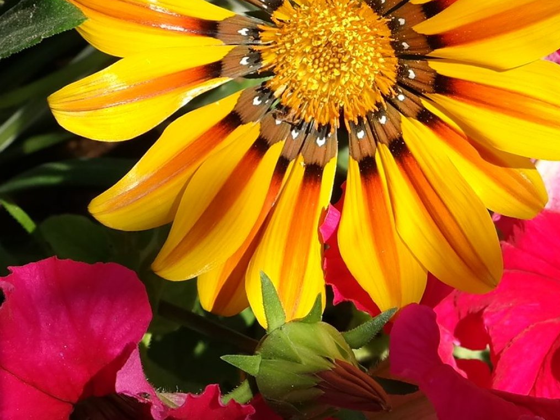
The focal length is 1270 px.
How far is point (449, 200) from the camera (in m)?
0.171
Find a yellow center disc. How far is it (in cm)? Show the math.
Location: (328, 57)
Edge pixels: (272, 15), (383, 97)
Apparent size = √((383 − 272)² + (97 − 15)²) = 138 px
True size ≈ 2.0 cm
Distance = focal length × true size ÷ apparent size = 1270 × 2.0 ÷ 138 = 18.4 cm
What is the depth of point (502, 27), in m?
0.167
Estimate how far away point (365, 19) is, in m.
0.183
